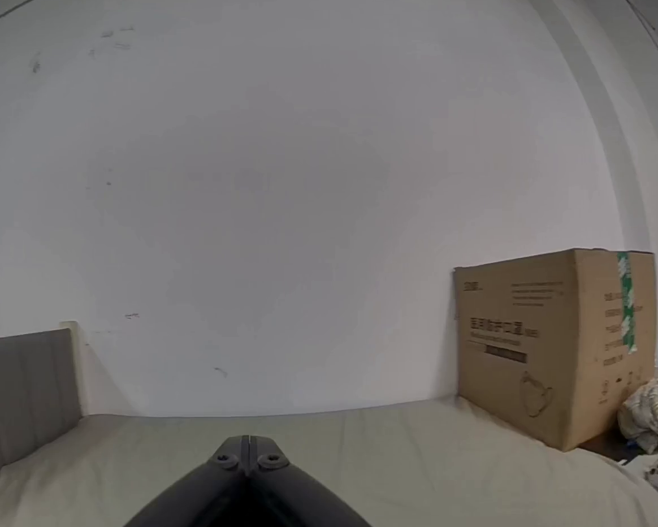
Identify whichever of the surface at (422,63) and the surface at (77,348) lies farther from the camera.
surface at (422,63)
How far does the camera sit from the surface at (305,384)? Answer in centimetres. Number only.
113.3
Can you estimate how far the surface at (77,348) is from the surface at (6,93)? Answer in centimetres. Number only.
157.2
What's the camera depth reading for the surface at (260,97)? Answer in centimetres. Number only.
123.0
